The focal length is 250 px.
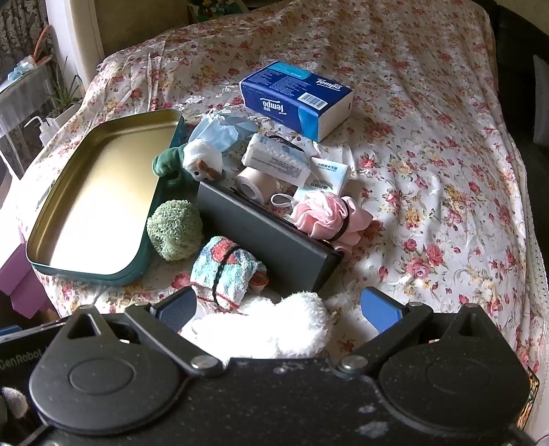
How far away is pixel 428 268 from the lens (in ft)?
0.80

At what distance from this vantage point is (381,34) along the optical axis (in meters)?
0.58

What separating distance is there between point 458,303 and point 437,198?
144 mm

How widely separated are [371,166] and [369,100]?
0.19 meters

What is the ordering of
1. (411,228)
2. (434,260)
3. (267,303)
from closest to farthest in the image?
(267,303), (434,260), (411,228)

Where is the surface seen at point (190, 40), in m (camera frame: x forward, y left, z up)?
(0.459, 0.215, 0.434)

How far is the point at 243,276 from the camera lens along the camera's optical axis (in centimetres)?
20.7

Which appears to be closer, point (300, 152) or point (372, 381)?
point (372, 381)

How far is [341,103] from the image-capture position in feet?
1.11

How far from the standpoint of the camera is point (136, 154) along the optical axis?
35.6 centimetres

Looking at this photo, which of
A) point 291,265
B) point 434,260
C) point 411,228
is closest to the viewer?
point 291,265

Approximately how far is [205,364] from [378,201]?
11.41 inches

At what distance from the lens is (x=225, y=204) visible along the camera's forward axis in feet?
0.84

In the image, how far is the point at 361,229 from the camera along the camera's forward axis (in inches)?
9.72

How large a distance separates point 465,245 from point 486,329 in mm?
248

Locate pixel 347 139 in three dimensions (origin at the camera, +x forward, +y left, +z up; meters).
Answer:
(0.359, -0.097, 0.128)

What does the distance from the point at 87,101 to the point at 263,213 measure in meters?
0.50

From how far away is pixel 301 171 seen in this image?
0.28m

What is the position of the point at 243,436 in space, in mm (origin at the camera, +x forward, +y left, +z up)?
(35, 7, -39)

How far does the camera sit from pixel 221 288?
0.21 metres

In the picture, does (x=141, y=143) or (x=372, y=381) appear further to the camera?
(x=141, y=143)

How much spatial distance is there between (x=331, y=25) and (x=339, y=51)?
13.4 centimetres

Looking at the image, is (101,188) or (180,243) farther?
(101,188)
